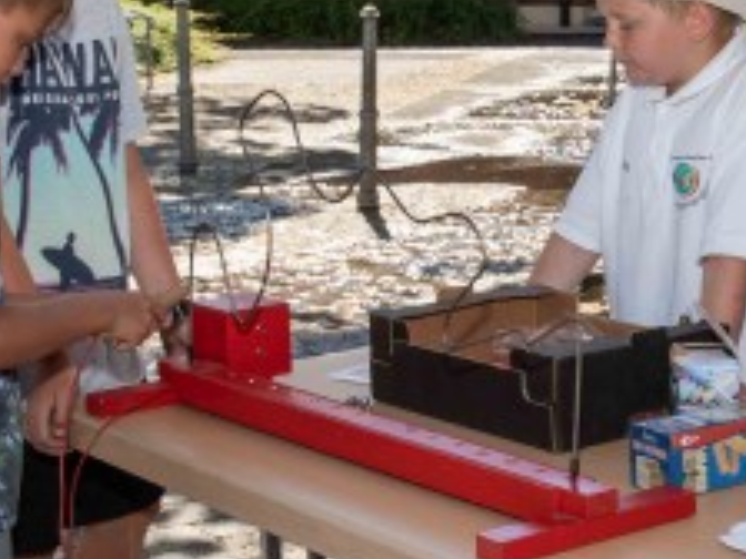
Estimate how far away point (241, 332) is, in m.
3.227
